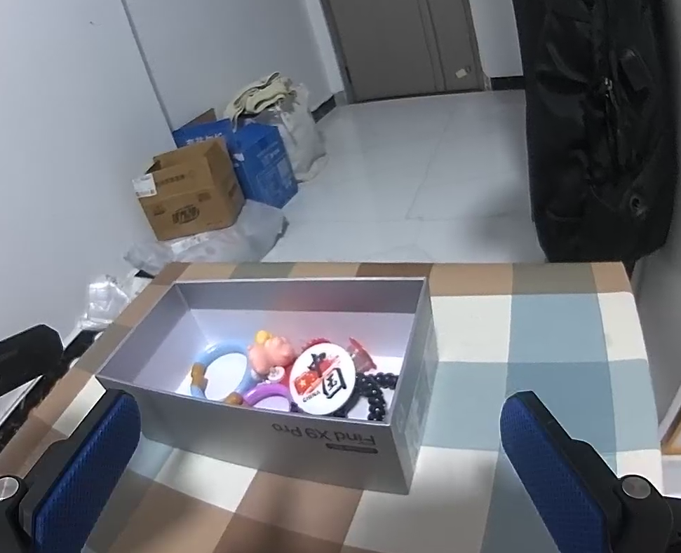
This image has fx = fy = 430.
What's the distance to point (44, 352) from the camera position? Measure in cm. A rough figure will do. 14 cm
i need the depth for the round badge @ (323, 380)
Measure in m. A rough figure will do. 0.24 m
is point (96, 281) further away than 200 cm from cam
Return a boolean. False
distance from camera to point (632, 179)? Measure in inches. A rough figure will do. 14 in
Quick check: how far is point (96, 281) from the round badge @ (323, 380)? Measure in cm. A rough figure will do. 106 cm
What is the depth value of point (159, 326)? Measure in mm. 280 mm
